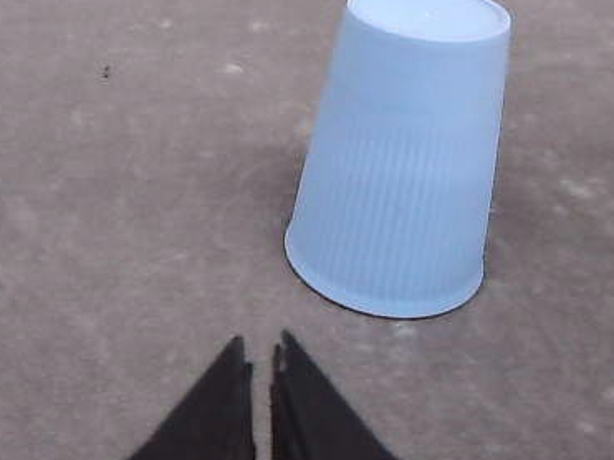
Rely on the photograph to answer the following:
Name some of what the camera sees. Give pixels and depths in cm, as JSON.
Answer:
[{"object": "inverted cup", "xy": [402, 151], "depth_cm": 26.1}]

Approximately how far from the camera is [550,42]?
53.9 cm

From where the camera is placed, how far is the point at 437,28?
0.808 ft

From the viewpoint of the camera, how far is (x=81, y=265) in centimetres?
30.3

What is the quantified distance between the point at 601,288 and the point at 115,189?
0.217 m

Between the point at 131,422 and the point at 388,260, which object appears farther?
the point at 388,260

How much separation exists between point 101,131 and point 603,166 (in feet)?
0.868

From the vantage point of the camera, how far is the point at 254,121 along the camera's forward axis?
1.354 ft

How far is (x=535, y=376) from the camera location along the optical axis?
0.279m

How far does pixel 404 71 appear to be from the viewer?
0.806 ft

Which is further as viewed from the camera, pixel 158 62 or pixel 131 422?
pixel 158 62

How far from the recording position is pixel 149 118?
0.406 m

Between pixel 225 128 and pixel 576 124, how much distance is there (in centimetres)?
20.2

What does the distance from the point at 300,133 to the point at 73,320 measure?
17.5 centimetres

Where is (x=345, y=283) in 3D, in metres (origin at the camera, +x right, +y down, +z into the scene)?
(0.015, 0.021, 0.294)

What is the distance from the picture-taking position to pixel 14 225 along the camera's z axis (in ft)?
1.051

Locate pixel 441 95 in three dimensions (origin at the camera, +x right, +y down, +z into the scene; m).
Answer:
(0.044, -0.045, 0.249)

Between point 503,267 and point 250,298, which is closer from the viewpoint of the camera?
point 250,298
